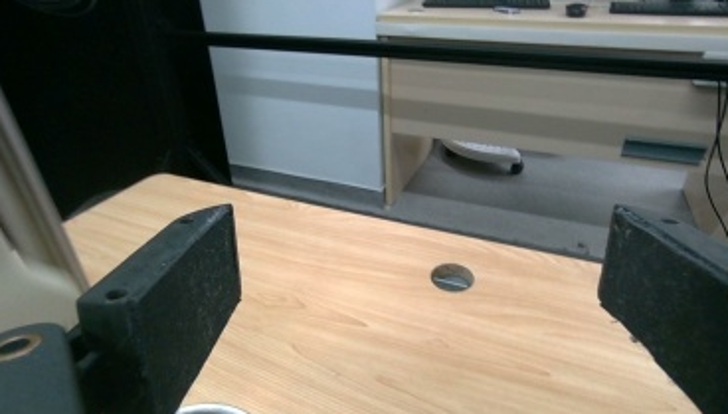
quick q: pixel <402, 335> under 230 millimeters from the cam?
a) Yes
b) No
b)
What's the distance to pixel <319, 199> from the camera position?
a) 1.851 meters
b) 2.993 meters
a)
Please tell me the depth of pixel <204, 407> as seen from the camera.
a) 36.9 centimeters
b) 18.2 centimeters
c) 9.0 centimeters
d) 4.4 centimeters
a)
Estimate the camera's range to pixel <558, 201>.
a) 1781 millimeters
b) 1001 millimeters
a)
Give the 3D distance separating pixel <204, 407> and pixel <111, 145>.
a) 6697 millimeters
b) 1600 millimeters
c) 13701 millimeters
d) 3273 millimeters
b)
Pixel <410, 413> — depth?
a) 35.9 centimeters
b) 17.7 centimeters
a)
